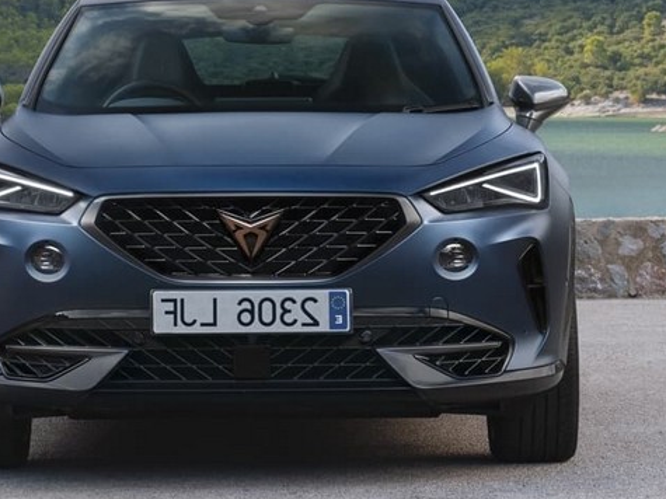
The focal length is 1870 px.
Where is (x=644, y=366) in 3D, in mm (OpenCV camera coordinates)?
(1537, 577, 9343)

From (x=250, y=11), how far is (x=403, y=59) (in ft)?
1.98

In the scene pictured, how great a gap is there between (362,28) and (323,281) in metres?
1.57

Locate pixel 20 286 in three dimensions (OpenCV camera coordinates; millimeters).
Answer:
(-916, 109, 5443)

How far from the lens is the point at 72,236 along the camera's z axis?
541 cm

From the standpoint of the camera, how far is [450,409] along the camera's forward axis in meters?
5.65

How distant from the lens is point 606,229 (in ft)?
45.3

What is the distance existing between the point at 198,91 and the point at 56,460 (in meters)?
1.38

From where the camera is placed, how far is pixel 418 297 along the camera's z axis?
17.9 ft

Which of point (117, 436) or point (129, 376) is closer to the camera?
point (129, 376)

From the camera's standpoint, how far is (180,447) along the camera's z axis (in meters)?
6.65

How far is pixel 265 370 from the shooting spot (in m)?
5.47

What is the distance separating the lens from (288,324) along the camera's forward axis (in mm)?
5413

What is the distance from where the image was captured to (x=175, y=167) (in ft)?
18.0

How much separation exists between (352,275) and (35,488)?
1.20m

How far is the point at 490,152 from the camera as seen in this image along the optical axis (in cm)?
574

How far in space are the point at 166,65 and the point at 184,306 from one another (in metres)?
1.47

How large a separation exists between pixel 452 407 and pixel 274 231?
76cm

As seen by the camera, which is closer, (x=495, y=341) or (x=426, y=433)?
(x=495, y=341)

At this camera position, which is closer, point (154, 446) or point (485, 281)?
point (485, 281)

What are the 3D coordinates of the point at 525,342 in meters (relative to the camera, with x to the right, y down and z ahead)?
(0.57, 0.28, 5.63)
